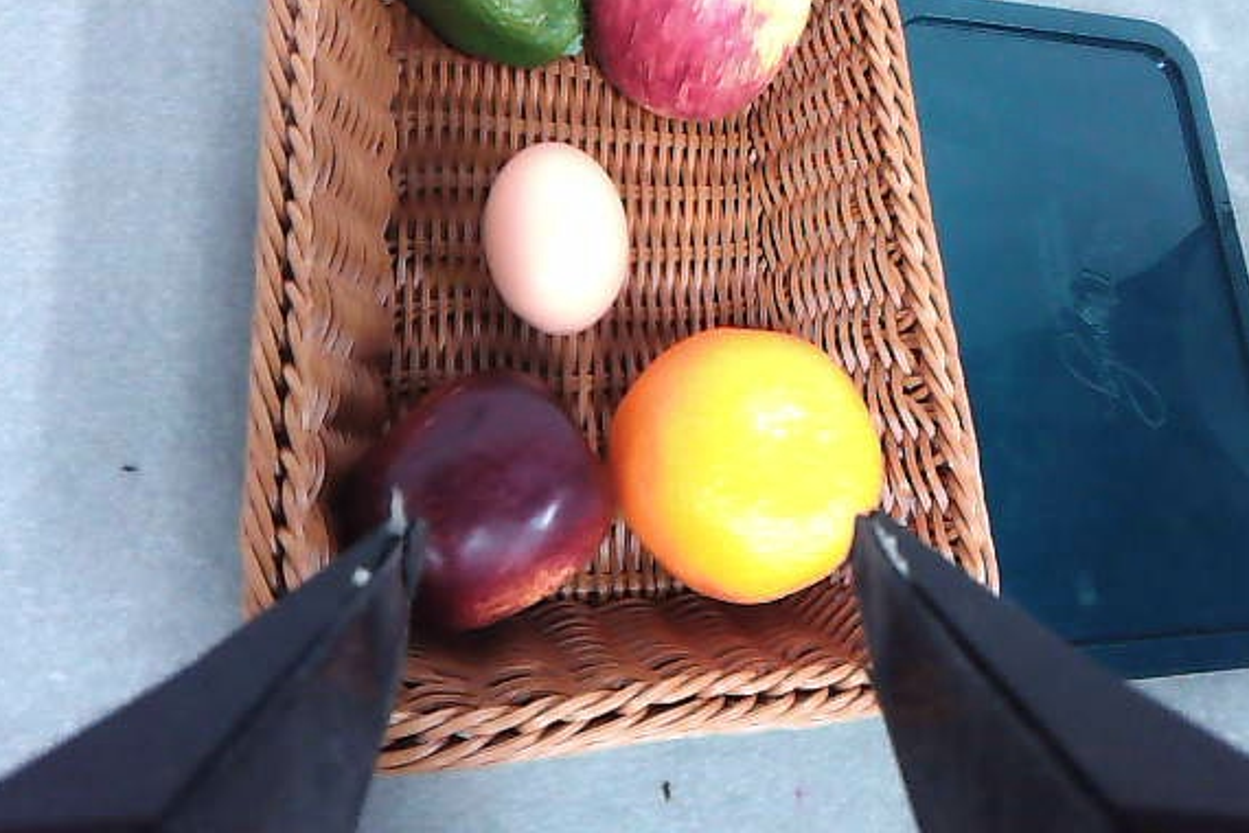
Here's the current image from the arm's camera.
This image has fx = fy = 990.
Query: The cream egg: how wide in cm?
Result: 4
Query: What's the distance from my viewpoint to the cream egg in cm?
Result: 29
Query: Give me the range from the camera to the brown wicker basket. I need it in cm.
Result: 26
